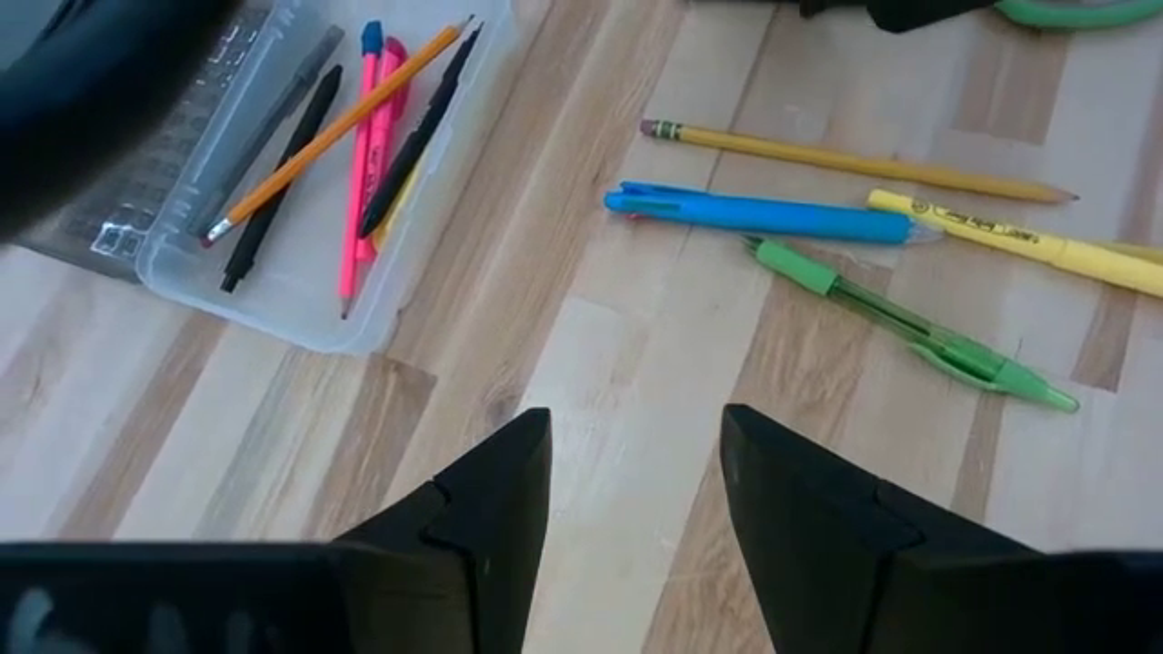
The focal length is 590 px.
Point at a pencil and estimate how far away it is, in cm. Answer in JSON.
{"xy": [854, 164], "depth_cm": 26.6}
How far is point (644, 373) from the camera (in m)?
0.264
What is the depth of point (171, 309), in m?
0.332
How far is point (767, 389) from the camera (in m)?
0.251
